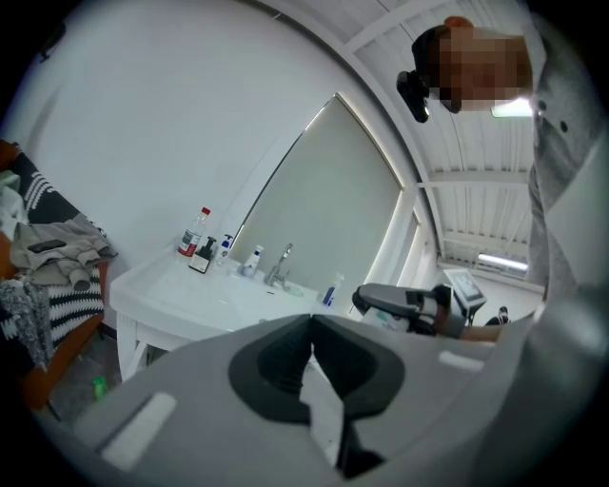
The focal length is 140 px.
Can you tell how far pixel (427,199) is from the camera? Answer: 200.6 cm
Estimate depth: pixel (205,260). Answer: 46.7 cm
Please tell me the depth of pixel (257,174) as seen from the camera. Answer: 67.4 cm
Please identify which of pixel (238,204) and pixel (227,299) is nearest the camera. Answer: pixel (227,299)
